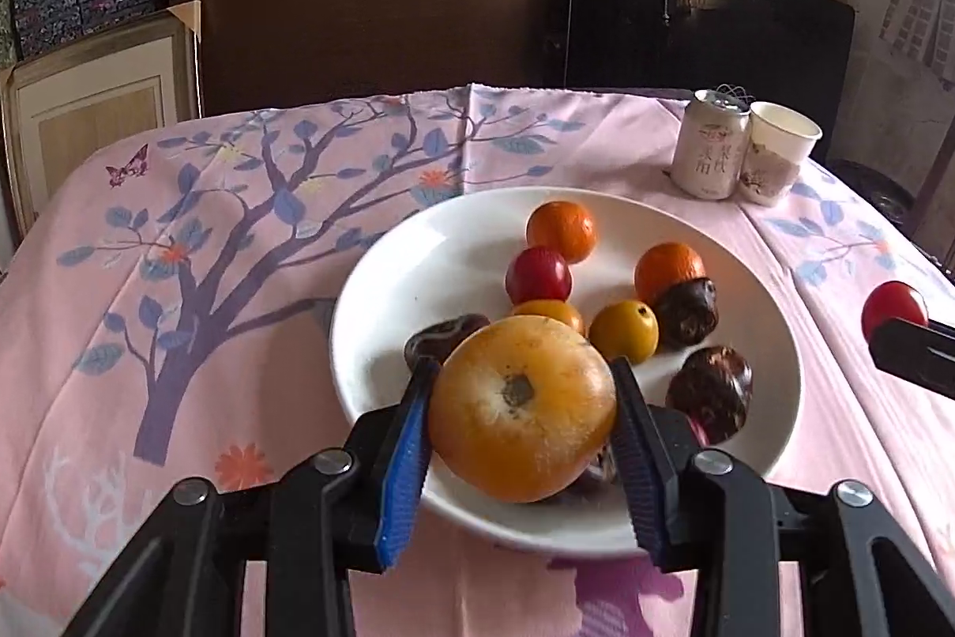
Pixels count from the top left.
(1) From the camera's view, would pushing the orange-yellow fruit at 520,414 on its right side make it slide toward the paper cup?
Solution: no
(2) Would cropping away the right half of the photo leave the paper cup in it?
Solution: no
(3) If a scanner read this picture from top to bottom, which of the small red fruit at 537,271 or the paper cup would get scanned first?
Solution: the paper cup
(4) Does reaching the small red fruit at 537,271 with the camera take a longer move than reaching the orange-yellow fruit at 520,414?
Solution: yes
